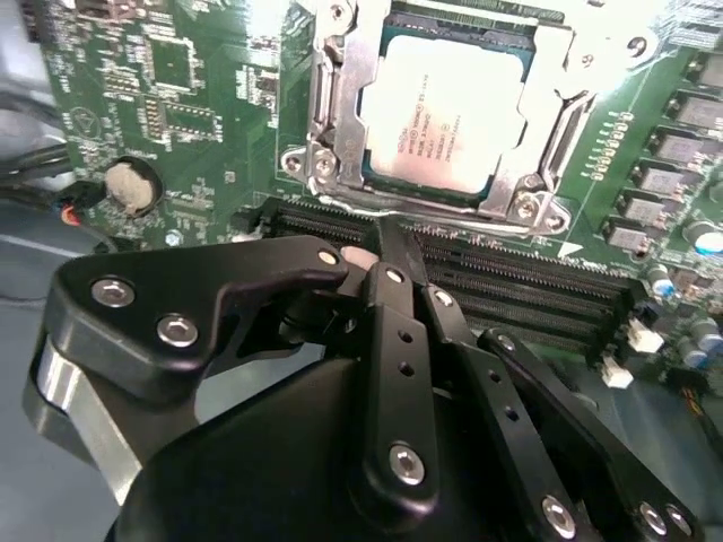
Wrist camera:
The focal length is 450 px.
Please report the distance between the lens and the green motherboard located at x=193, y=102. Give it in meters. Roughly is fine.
around 0.16 meters
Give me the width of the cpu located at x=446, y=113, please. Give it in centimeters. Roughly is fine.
around 5 centimeters
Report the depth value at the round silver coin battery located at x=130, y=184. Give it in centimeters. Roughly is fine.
around 18 centimeters
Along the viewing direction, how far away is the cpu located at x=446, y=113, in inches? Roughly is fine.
around 5 inches
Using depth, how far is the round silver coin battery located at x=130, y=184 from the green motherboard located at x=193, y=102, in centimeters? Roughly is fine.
around 5 centimeters
